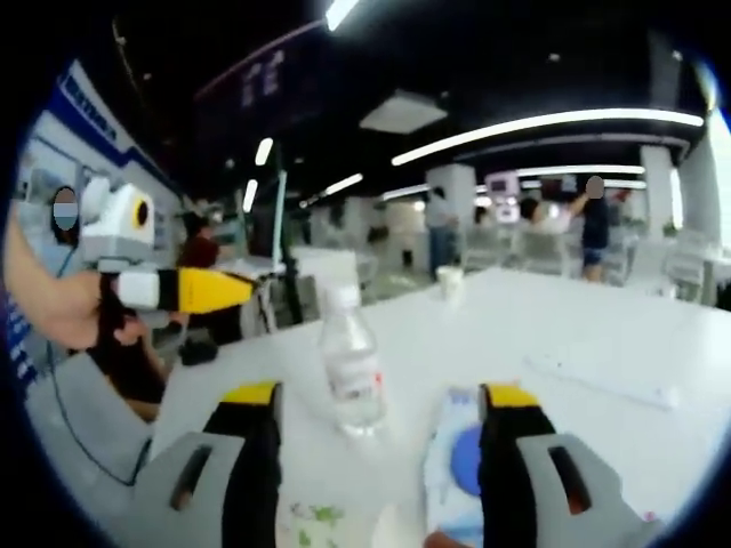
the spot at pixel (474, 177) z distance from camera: 5.23 meters.
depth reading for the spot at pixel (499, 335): 0.43 meters.
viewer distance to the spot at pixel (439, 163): 5.40 meters.
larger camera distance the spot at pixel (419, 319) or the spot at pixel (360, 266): The spot at pixel (360, 266).
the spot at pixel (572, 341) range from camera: 0.34 meters.
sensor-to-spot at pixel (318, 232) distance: 4.86 meters.
